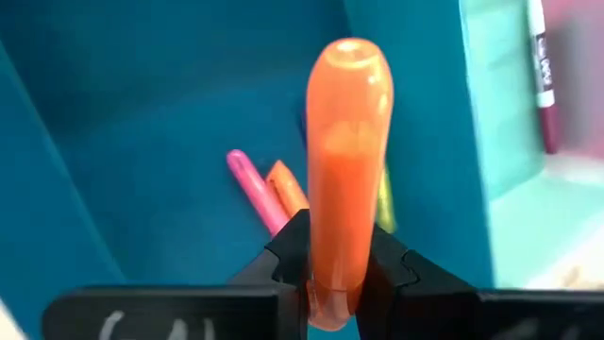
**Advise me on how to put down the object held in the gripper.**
Lower it close to the bottom of the blue container before opening the jaws, so it doesn't drop or roll.

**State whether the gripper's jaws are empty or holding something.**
Holding something

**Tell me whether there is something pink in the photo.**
Yes, there is something pink in the photo.

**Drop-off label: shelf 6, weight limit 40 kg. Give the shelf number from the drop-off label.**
Shelf 6

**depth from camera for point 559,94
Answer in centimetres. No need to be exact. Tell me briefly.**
Somewhere near 26cm.

